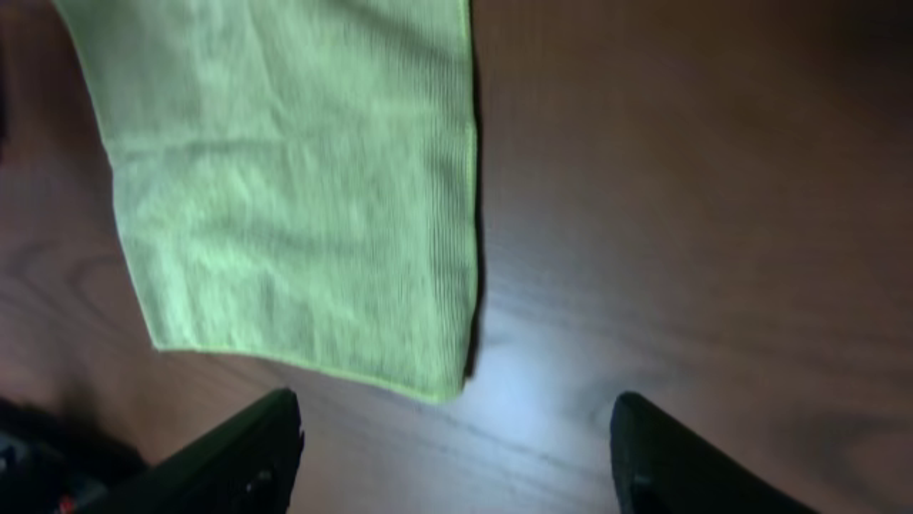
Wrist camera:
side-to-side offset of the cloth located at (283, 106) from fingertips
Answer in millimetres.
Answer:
101 left
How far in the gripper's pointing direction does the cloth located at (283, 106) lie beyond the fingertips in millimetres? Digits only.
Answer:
211
